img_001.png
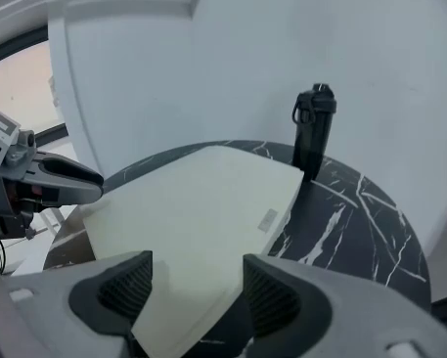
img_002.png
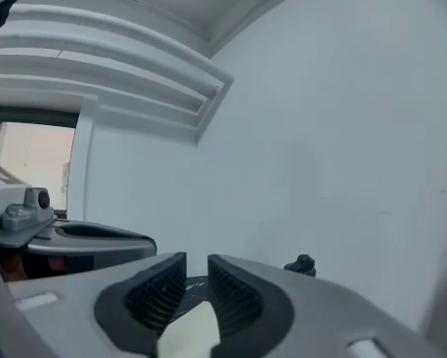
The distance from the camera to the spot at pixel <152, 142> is 107.6 cm.
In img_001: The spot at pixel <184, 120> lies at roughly 106.8 cm from the camera.
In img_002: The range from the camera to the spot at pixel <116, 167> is 86.2 cm.
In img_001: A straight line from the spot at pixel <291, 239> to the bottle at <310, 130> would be 22.9 cm long.
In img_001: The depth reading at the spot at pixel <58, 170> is 13.3 cm.
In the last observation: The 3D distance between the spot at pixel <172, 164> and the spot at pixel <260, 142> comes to 72.3 cm.
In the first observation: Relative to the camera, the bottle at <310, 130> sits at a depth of 30.0 cm.
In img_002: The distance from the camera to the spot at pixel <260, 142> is 90.9 cm.
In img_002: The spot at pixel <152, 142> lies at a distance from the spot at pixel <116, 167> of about 35.3 cm.
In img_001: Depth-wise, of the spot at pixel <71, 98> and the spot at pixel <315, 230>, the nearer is the spot at pixel <315, 230>.
